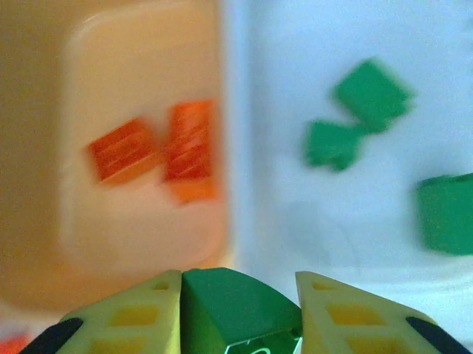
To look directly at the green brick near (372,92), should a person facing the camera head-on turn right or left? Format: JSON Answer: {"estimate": "left"}
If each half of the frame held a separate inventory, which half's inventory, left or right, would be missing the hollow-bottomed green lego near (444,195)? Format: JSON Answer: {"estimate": "left"}
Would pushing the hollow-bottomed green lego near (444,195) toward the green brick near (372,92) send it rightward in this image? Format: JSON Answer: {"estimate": "no"}
